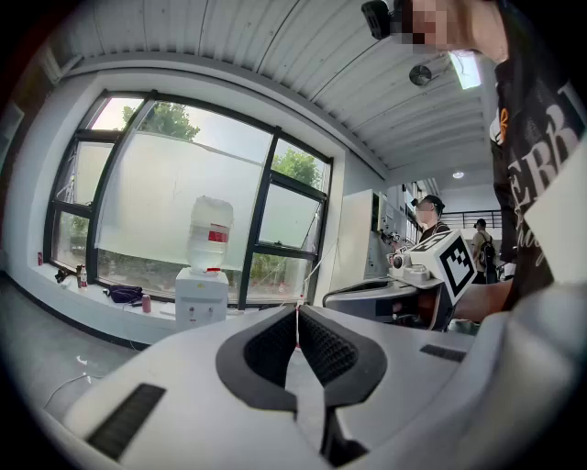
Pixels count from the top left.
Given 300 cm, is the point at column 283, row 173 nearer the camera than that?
yes

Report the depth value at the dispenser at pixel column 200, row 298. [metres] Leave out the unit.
0.663

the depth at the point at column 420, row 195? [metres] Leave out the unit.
4.836

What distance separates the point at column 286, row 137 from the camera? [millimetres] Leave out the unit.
1631

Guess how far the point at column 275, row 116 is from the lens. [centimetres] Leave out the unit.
136.2

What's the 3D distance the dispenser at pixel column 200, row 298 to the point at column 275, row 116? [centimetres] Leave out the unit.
197.1

